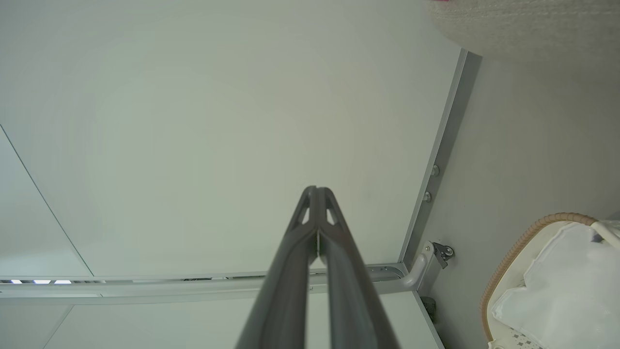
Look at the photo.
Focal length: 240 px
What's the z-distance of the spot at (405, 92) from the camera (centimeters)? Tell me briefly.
The spot at (405, 92) is at a depth of 60.7 centimeters.

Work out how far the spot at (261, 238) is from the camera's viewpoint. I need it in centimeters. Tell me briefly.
Relative to the camera, the spot at (261, 238) sits at a depth of 80.3 centimeters.

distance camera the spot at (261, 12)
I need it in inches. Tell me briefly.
The distance between the lens and the spot at (261, 12) is 19.8 inches.

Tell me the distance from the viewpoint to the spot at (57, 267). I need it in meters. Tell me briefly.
The depth of the spot at (57, 267) is 0.769 meters.

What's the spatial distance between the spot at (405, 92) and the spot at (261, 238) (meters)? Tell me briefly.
From the spot at (405, 92) to the spot at (261, 238) it is 0.624 meters.

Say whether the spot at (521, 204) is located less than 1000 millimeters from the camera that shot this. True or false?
true

